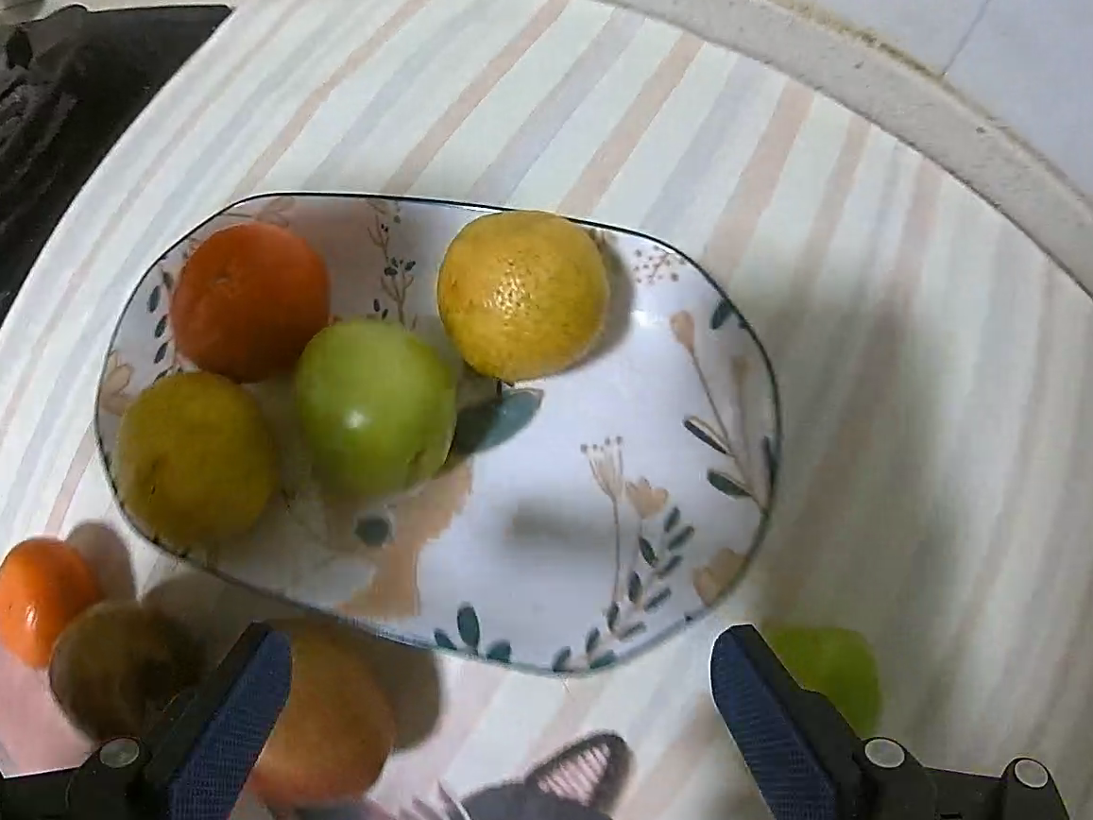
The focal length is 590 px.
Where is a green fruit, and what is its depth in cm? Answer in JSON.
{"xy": [373, 395], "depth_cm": 17.3}
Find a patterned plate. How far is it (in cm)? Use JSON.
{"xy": [599, 501], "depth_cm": 20.8}
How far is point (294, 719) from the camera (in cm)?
16.0
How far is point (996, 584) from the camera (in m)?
0.188
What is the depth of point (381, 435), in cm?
17.6
